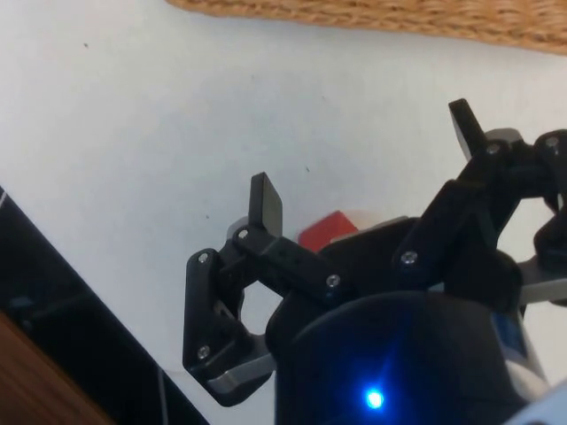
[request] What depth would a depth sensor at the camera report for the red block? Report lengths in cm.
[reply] 49.0 cm
